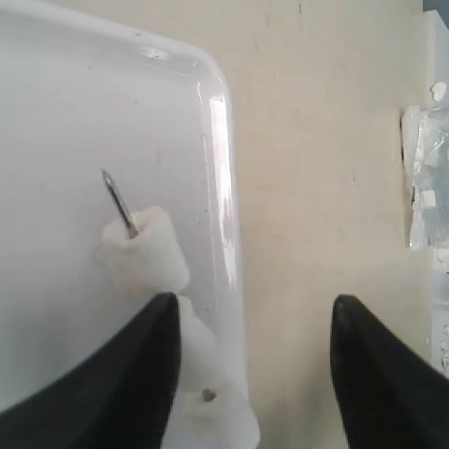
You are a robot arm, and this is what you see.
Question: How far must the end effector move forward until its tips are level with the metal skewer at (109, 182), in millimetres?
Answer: 99 millimetres

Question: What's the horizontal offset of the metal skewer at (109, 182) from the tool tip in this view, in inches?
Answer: Left 2.6 inches

